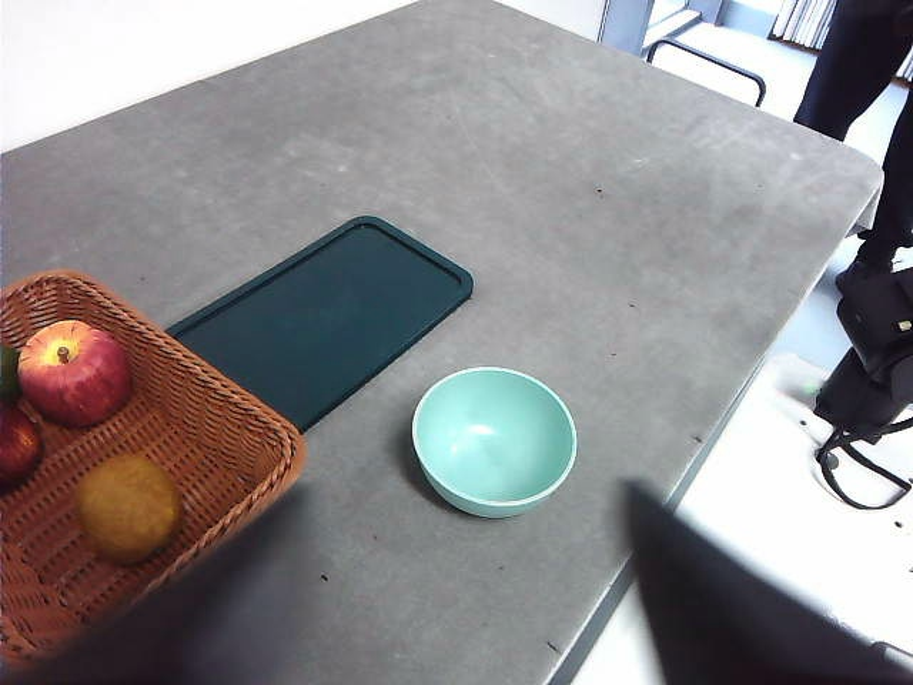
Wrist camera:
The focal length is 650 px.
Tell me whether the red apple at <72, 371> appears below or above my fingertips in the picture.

above

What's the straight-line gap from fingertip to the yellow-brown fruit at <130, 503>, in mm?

about 363 millimetres

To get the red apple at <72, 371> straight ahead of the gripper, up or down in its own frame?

down

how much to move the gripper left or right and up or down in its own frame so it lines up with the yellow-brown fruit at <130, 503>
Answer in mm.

212 millimetres left, then 166 millimetres down

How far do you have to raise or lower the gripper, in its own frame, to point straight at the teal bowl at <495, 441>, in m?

0.19 metres down

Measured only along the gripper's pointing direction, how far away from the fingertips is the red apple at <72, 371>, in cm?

about 31 centimetres

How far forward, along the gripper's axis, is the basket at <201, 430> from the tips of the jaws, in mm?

about 327 millimetres

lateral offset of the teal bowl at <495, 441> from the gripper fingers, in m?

0.02 metres right

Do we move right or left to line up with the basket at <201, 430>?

left

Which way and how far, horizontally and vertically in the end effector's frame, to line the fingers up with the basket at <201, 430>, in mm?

199 millimetres left, then 160 millimetres down

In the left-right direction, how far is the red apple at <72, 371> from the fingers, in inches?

11 inches left

